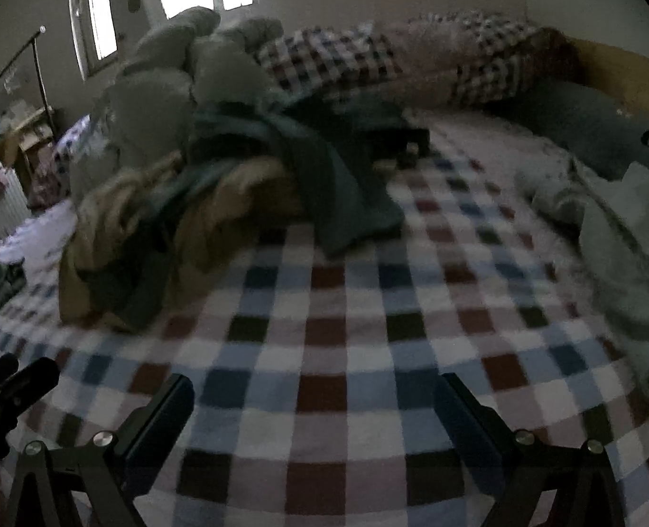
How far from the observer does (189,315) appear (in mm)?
186

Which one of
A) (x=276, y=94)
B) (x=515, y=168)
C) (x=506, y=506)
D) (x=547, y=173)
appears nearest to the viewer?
(x=506, y=506)

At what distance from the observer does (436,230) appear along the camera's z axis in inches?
9.66

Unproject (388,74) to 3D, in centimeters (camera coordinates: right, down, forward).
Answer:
(15.4, -45.9, 58.3)

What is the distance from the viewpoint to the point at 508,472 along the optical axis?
0.165ft

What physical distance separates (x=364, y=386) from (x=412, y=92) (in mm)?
713

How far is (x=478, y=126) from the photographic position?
1.791 ft

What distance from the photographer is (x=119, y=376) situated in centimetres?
13.7

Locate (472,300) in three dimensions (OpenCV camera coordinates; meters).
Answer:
(0.101, 0.024, 0.181)

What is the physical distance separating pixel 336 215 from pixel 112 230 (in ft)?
0.56

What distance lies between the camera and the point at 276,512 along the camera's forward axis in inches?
3.27

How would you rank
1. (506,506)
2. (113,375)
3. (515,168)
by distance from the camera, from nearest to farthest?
(506,506)
(113,375)
(515,168)

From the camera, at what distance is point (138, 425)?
0.07m

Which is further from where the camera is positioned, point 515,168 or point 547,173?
point 515,168

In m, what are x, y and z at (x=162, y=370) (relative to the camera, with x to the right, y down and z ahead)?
(-0.095, 0.061, 0.143)

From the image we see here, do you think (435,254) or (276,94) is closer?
(435,254)

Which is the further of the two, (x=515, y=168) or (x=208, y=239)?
(x=515, y=168)

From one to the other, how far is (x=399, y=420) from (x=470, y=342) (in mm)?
68

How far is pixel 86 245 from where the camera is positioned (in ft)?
0.58

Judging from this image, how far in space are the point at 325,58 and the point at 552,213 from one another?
0.60 meters

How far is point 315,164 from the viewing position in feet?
0.79

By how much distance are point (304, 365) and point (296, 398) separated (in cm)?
2.2
